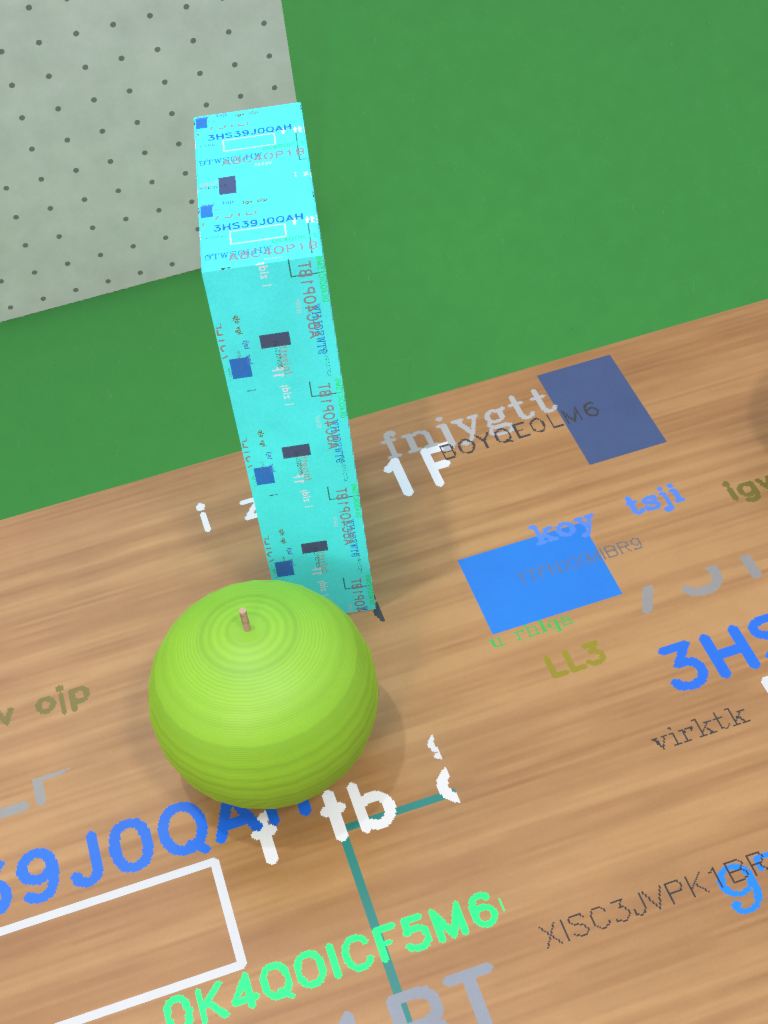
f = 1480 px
### Which of the two, the point at (706, 79) or the box near (281, 347), is further from the camera?
The point at (706, 79).

### Looking at this photo, is the point at (113, 554) farther from the camera than the point at (511, 153)?
No.

### For this image, determine the depth of the point at (417, 680). No need to be exact.
2 ft.

### Estimate how far the box near (281, 347) lies from the point at (157, 68) in the physical scene. No need to be exact.
5 ft.

### So how far away from us is the point at (179, 366) in this picture? No need to be exact.
6 ft.

### What depth would a depth sensor at the camera report for the point at (157, 68)? No need to be exact.
6 ft.

### How far would I have to move to get from the point at (292, 733) to the point at (511, 153) in a straight line? No need to be exact.
6 ft.

